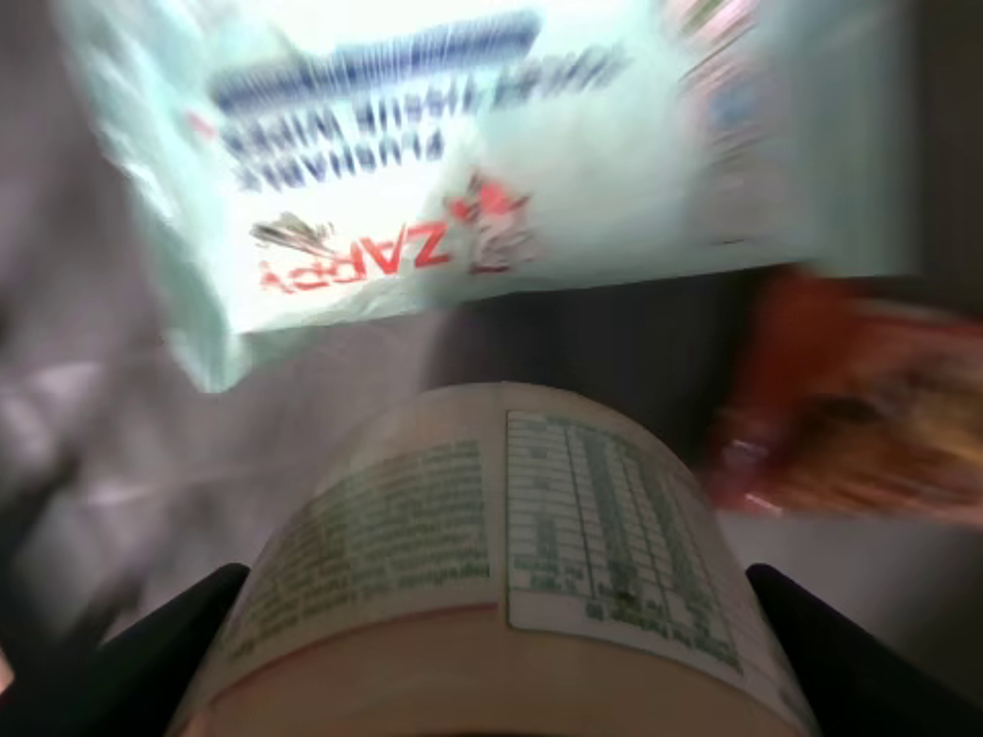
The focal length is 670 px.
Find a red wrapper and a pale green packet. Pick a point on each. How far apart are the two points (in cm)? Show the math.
Red wrapper: at (916, 412), depth ≈ 12.7 cm
Pale green packet: at (396, 156), depth ≈ 10.3 cm
Difference in the image plane ≈ 10.5 cm
Depth difference = 12.7 − 10.3 = 2.4 cm
Distance = √(difference in the image plane² + depth difference²) = √(10.5² + 2.4²) = 10.8 cm
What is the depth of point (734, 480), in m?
0.14
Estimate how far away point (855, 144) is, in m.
0.11
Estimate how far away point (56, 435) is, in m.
0.15
